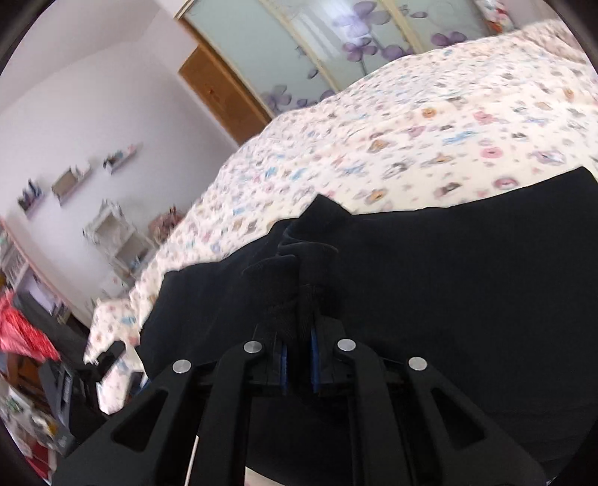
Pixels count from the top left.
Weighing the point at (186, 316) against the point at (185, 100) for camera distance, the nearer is the point at (186, 316).
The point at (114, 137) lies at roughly 1.72 m from the camera.
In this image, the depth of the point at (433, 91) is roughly 0.39 m.
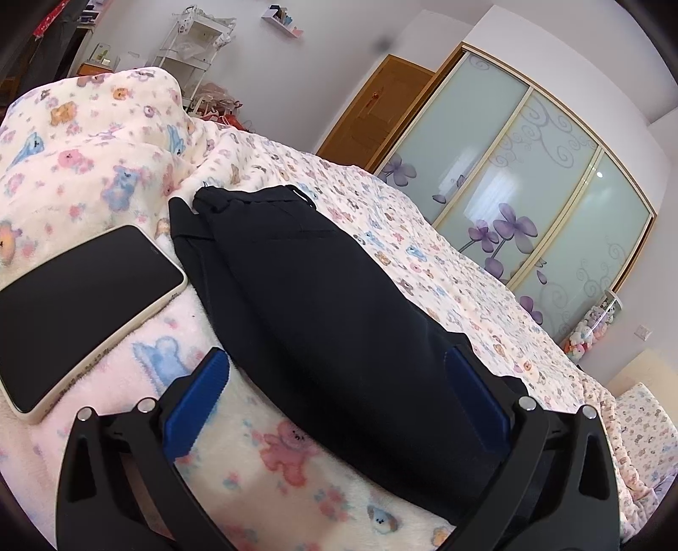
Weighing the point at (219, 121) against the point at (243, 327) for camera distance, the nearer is the point at (243, 327).
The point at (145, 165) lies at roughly 0.16 m from the camera.
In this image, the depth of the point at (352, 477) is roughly 0.11 m.
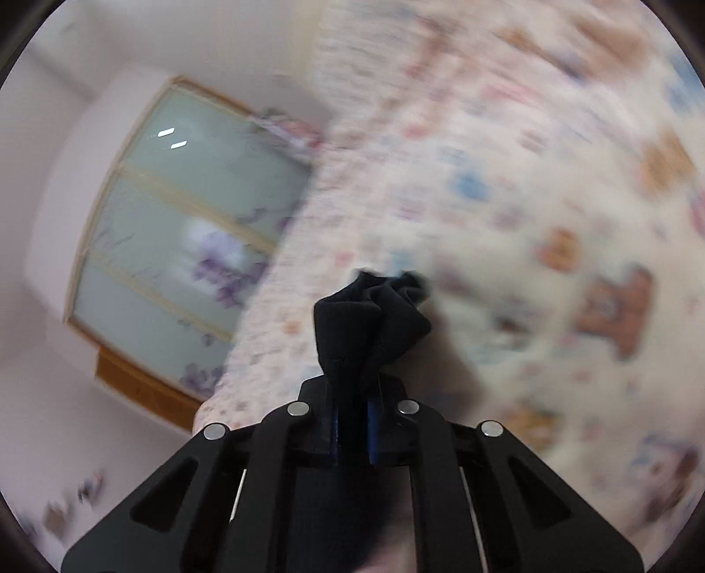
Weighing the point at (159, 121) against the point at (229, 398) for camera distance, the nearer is the point at (229, 398).
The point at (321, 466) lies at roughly 0.06 m from the camera.
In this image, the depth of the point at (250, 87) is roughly 1.41 m.
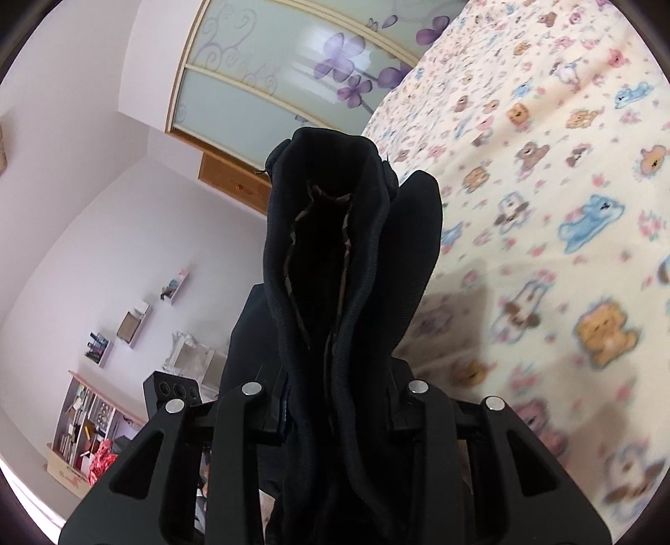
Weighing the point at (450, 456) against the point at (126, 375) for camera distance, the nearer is the point at (450, 456).
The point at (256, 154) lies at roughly 2.19 m from the camera.
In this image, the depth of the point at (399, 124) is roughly 0.67 m.
